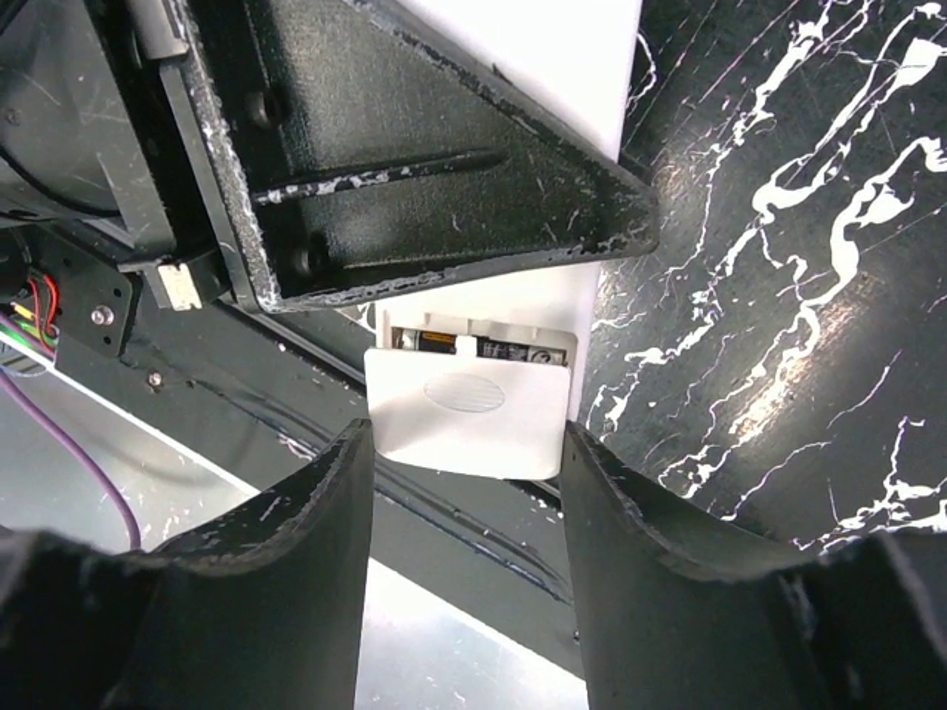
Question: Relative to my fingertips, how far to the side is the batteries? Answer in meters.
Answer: 0.004 meters right

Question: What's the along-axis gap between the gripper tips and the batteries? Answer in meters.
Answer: 0.008 meters

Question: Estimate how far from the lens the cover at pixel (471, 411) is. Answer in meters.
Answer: 0.137 meters

